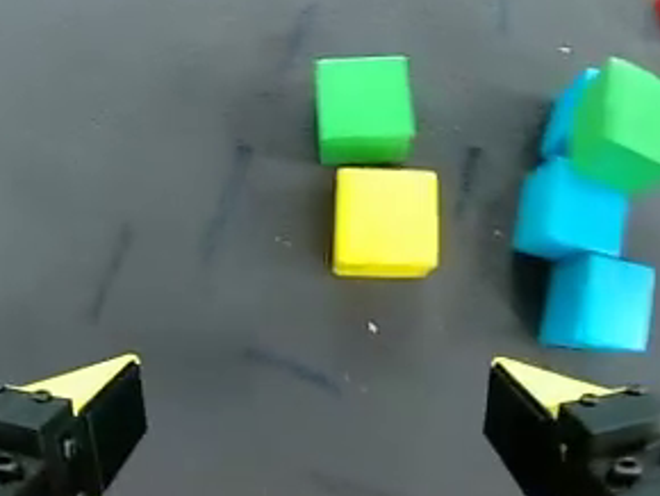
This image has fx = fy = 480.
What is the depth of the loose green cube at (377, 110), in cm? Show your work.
True span ≈ 3.2 cm
Edge pixels: (315, 110), (413, 110)
Apparent span = 413 − 315 = 98 px
Distance from the camera = focal length × true span ÷ apparent span = 480 × 3.2 ÷ 98 = 15.7 cm
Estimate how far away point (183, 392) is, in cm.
16.0
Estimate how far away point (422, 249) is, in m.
0.142
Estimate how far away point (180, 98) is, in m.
0.191
